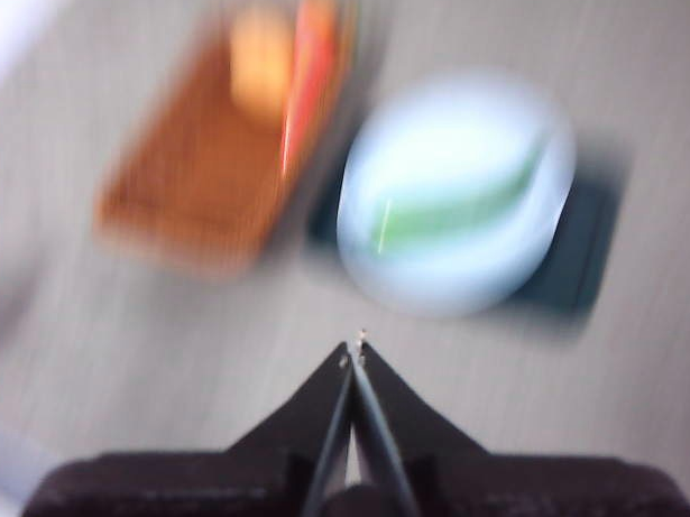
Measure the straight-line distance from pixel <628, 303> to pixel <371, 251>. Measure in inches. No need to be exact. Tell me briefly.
I get 8 inches.
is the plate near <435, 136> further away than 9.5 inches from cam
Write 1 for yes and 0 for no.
1
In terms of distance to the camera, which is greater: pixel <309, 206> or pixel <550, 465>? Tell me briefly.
Pixel <309, 206>.
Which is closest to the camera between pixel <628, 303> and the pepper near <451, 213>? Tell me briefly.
Pixel <628, 303> is closest.
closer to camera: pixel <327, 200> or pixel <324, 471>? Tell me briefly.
Pixel <324, 471>, by the look of it.
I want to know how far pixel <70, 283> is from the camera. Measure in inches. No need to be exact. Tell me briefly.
Depth: 22 inches.
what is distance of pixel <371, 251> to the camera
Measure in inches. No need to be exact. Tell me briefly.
I'd estimate 18 inches.
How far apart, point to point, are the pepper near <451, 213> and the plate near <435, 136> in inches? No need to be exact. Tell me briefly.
~4 inches
